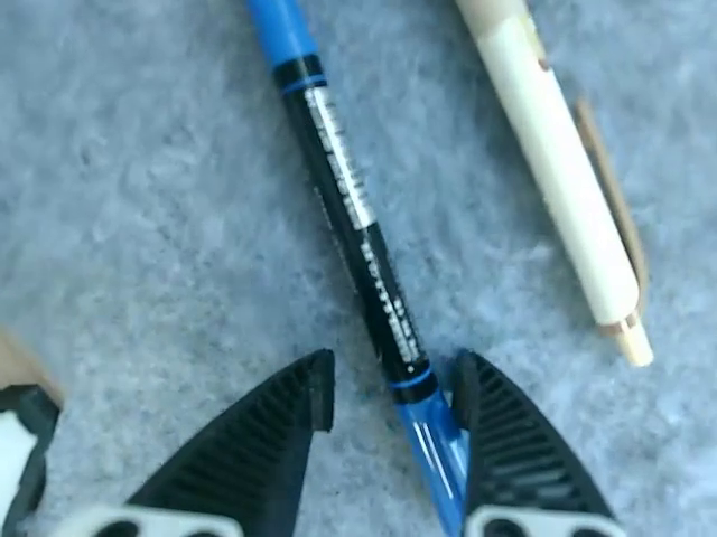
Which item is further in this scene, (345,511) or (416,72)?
(345,511)

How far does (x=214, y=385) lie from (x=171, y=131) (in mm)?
60

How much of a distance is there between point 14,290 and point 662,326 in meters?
0.149

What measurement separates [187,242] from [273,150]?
2.9cm

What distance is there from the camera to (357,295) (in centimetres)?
11.0

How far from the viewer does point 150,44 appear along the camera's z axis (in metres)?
0.104

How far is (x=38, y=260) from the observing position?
11.6 cm

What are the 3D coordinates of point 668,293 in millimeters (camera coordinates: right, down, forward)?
(65, 5, 111)

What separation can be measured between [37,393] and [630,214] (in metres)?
0.143

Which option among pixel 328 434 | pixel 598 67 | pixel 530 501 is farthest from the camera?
pixel 328 434

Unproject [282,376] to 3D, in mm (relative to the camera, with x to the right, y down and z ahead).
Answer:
(-19, 23, 109)

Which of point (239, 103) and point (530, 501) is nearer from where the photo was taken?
point (530, 501)

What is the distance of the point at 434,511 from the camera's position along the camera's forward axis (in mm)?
129

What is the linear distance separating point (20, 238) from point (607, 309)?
0.428 ft

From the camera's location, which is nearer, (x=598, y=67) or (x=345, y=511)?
(x=598, y=67)

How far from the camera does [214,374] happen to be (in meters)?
0.122

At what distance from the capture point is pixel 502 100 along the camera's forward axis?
0.099m

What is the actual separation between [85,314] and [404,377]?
76mm

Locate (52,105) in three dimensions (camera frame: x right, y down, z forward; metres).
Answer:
(-0.068, -0.035, 0.108)

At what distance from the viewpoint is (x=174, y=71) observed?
10.5cm

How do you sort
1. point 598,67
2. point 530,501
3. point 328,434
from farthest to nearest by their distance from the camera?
point 328,434, point 598,67, point 530,501

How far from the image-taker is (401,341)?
0.110 meters

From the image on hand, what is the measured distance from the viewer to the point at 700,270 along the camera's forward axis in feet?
0.358
